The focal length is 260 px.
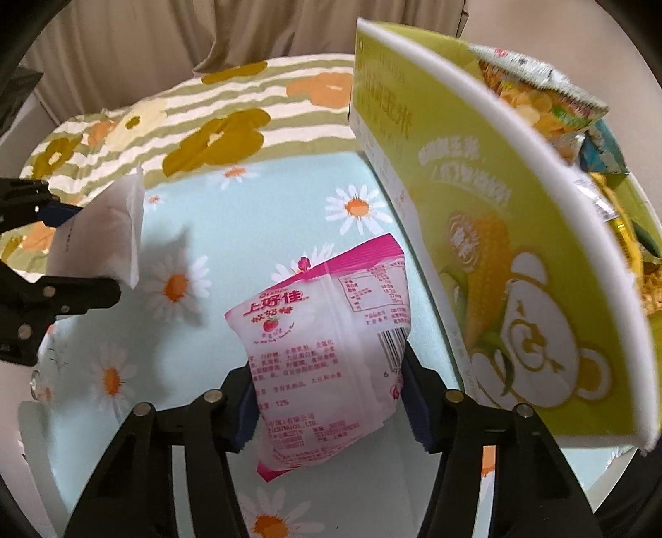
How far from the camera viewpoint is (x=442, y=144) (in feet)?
0.313

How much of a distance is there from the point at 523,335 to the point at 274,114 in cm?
71.5

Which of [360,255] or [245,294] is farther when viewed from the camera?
[245,294]

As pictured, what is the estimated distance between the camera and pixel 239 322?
0.108 metres

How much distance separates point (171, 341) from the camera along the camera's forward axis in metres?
0.148

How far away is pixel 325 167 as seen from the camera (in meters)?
0.224

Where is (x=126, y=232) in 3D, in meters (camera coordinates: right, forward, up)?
(-0.107, 0.099, 0.026)

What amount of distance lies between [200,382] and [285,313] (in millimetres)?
88

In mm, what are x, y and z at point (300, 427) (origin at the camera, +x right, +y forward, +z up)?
(-11, 81, -52)

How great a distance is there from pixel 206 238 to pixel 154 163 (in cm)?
52.3

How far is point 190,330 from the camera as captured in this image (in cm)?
15.2

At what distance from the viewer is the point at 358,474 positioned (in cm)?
11.9

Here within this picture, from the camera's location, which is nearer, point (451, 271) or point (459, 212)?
point (459, 212)

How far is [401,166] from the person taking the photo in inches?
5.87

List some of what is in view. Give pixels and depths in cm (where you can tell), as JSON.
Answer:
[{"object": "pink strawberry pouch", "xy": [327, 356], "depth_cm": 9.2}, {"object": "daisy cloth", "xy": [265, 199], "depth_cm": 20.0}, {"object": "pale packet", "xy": [104, 236]}, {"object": "green corn-printed box", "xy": [517, 257], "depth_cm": 7.3}]

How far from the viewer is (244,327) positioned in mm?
106

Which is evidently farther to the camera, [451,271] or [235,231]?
[235,231]

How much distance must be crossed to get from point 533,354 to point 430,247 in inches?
3.48
